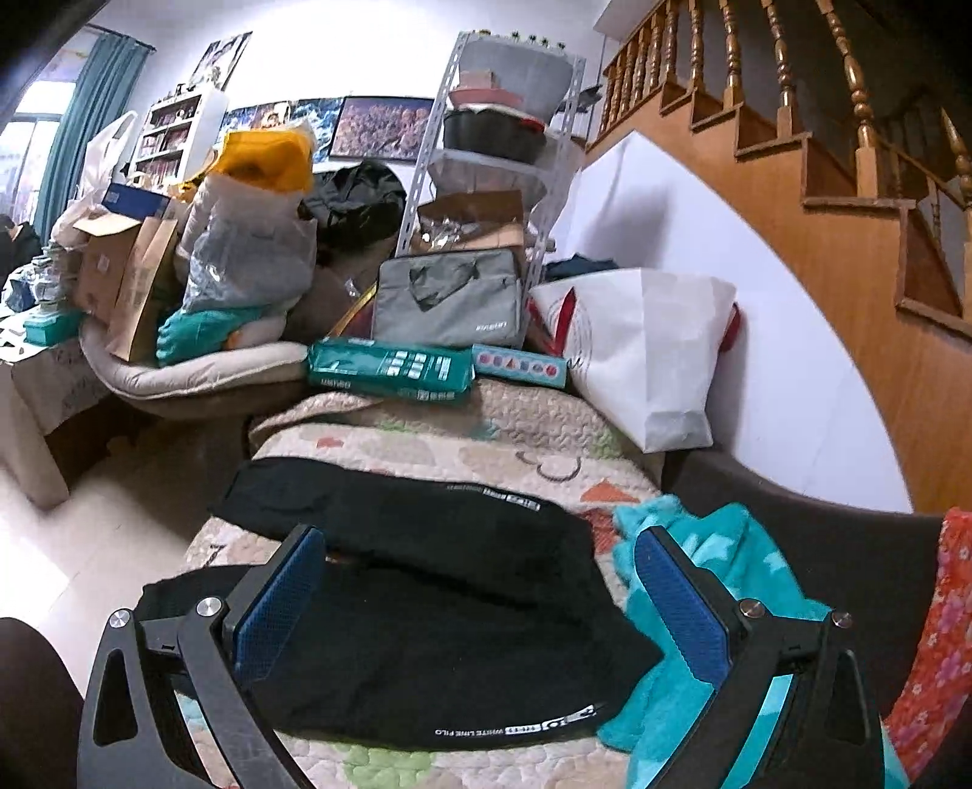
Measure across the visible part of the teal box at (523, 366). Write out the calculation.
Actual span ~ 20.3 cm
Edges: (473, 357), (566, 374)
Span in the image = sqrt((566 - 473)**2 + (374 - 357)**2) = 95 px
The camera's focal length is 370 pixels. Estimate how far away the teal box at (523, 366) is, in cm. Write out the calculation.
Depth = focal length * actual span / span in the image = 370 * 20.3 / 95 = 79.1 cm
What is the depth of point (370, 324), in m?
0.932
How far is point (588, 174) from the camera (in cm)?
180.7
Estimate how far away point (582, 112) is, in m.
1.219
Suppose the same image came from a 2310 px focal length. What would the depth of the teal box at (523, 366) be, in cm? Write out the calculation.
Depth = focal length * actual span / span in the image = 2310 * 20.3 / 95 = 493.6 cm
